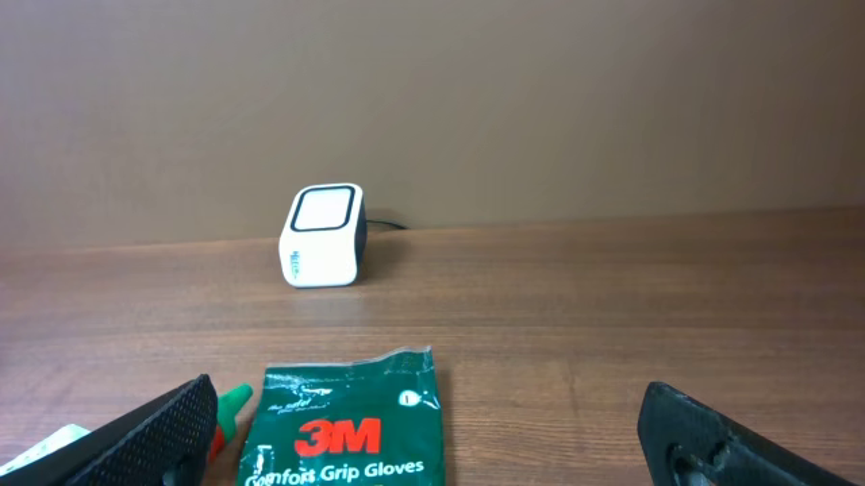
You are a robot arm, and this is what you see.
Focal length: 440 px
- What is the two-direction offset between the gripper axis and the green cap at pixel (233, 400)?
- 14.8 centimetres to the left and 17.4 centimetres down
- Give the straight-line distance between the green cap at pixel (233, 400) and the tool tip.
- Around 28.8 centimetres
